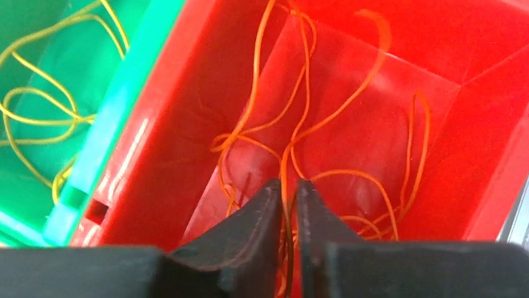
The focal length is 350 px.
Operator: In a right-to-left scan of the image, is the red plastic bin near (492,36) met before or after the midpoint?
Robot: before
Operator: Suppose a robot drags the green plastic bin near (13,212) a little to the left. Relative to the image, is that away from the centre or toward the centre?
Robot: away from the centre
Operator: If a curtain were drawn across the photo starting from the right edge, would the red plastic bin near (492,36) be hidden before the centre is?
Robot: yes
